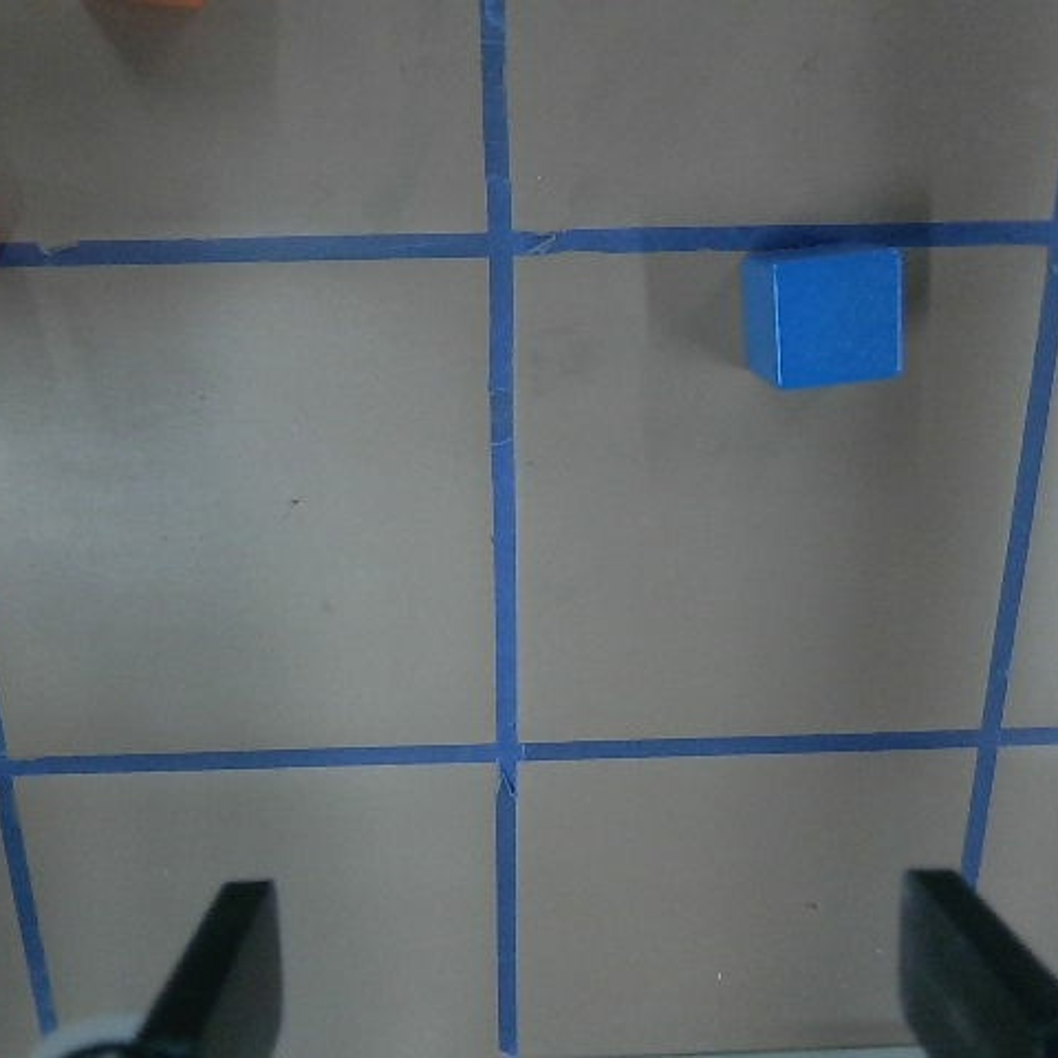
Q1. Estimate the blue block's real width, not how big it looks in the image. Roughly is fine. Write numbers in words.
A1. fifty-nine millimetres

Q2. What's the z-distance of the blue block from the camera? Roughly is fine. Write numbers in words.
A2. three hundred eighty-eight millimetres

